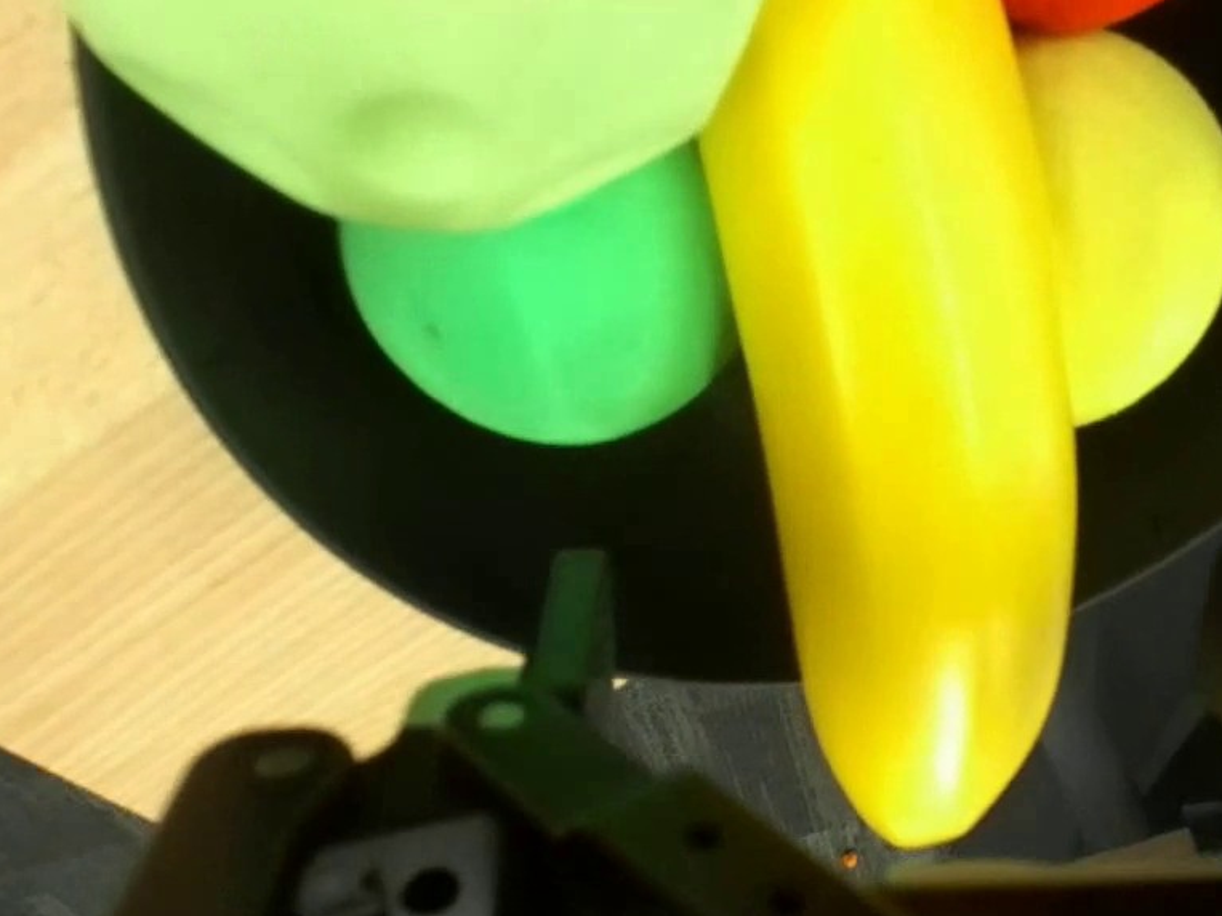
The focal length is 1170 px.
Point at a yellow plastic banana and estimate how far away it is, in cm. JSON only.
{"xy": [867, 141], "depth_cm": 12.4}
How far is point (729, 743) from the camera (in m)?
1.795
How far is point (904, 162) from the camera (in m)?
0.124
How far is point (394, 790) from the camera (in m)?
0.109
